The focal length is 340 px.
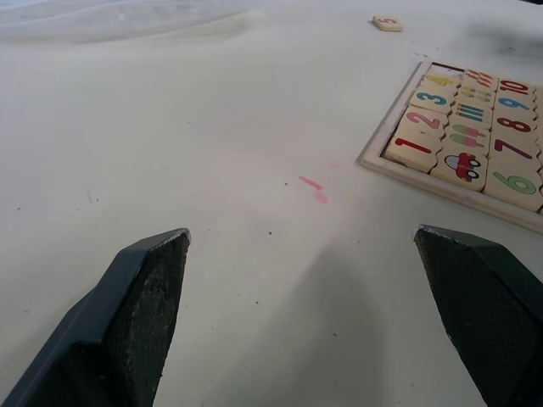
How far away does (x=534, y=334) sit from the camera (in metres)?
0.06

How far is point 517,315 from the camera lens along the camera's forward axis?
0.06 meters

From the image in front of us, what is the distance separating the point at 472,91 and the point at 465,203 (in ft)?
0.47

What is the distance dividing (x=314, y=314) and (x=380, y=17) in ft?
1.34

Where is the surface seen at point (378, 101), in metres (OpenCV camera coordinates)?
(0.081, -0.077, 0.250)

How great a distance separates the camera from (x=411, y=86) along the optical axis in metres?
0.27

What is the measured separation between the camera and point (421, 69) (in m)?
0.30

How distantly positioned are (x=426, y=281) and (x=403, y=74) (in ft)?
0.72

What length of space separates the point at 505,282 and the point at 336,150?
14.1 centimetres

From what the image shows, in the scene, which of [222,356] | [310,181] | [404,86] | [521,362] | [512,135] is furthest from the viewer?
[404,86]

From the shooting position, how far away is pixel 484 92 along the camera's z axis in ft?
0.87

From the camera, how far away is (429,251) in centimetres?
9.4

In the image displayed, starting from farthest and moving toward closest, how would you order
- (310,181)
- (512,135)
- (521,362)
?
(512,135)
(310,181)
(521,362)

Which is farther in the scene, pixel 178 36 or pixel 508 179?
pixel 178 36

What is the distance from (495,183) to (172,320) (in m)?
0.18

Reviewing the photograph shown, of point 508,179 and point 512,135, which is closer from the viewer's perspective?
point 508,179

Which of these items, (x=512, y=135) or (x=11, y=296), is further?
(x=512, y=135)

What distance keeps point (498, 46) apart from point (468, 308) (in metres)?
0.42

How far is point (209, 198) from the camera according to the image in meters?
0.16

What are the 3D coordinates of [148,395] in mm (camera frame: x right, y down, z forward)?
(-26, 40, 69)

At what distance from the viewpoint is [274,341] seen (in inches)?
4.43

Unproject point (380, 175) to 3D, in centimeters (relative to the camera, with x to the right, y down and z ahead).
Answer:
(6.0, -1.5, 18.3)

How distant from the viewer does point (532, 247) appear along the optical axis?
155mm
